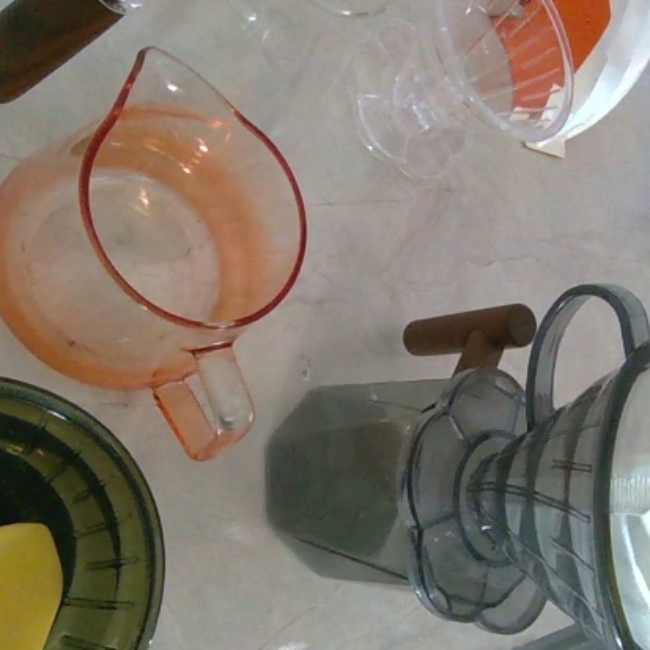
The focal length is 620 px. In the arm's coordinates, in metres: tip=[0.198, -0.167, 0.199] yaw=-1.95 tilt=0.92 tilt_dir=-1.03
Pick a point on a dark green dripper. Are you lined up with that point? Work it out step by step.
Dark green dripper: pixel (7, 479)
Where the gripper would land if lowered vertically: (130, 517)
Offset right in the picture: about -0.027 m
Offset up in the picture: about 0.010 m
Picture right, in the arm's axes = (cos(yaw), sin(yaw)) = (cos(-1.95), sin(-1.95)) = (-0.370, -0.929)
Picture up, in the arm's axes = (-sin(yaw), cos(yaw)) = (0.929, -0.370)
Move = offset right * picture right + offset up * picture up = -0.027 * (-0.370, -0.929) + 0.010 * (0.929, -0.370) = (0.019, 0.021) m
Target = tip + move = (0.198, -0.167) + (0.019, 0.021) = (0.217, -0.146) m
Distance to move = sqrt(0.019^2 + 0.021^2) = 0.028 m
Lined up (within 0.02 m)? 0.028 >= 0.02, so no
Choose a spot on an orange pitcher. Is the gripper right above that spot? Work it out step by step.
Orange pitcher: pixel (134, 258)
Where the gripper would land if lowered vertically: (130, 517)
Offset right in the picture: about 0.019 m
Offset up in the picture: about 0.100 m
Picture right, in the arm's axes = (cos(yaw), sin(yaw)) = (cos(-1.95), sin(-1.95)) = (-0.370, -0.929)
Picture up, in the arm's axes = (-sin(yaw), cos(yaw)) = (0.929, -0.370)
Move = offset right * picture right + offset up * picture up = 0.019 * (-0.370, -0.929) + 0.100 * (0.929, -0.370) = (0.086, -0.055) m
Target = tip + move = (0.198, -0.167) + (0.086, -0.055) = (0.284, -0.222) m
Distance to move = sqrt(0.086^2 + (-0.055)^2) = 0.102 m
Lined up (within 0.02 m)? 0.102 >= 0.02, so no
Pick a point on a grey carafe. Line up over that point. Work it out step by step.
Grey carafe: pixel (339, 487)
Where the gripper would land if lowered vertically: (130, 517)
Offset right in the picture: about 0.087 m
Offset up in the picture: about 0.007 m
Picture right, in the arm's axes = (cos(yaw), sin(yaw)) = (cos(-1.95), sin(-1.95)) = (-0.370, -0.929)
Picture up, in the arm's axes = (-sin(yaw), cos(yaw)) = (0.929, -0.370)
Move = offset right * picture right + offset up * picture up = 0.087 * (-0.370, -0.929) + 0.007 * (0.929, -0.370) = (-0.026, -0.083) m
Target = tip + move = (0.198, -0.167) + (-0.026, -0.083) = (0.172, -0.250) m
Distance to move = sqrt((-0.026)^2 + (-0.083)^2) = 0.087 m
Lined up before the move (within 0.02 m)? 0.087 >= 0.02, so no
